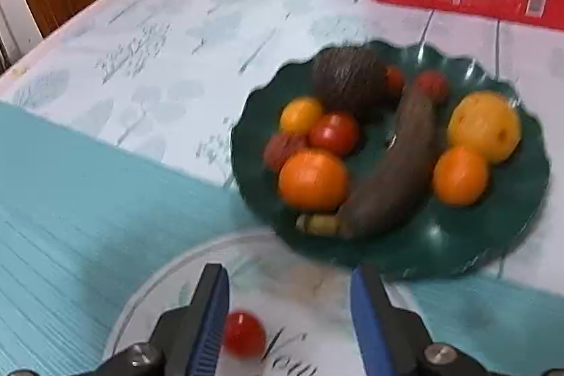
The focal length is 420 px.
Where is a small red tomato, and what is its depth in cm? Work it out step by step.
Location: (334, 133)
Edge pixels: (315, 124), (358, 140)
Apparent size = √((358 − 315)² + (140 − 124)²) = 46 px
Actual size ≈ 3.4 cm
Depth = focal length × actual size ÷ apparent size = 420 × 3.4 ÷ 46 = 31.0 cm
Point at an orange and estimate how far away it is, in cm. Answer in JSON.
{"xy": [484, 121], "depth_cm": 26.1}
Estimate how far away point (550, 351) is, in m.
0.196
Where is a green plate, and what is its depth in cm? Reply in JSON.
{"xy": [443, 240], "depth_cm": 25.0}
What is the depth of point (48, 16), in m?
1.151
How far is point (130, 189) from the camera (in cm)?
32.2
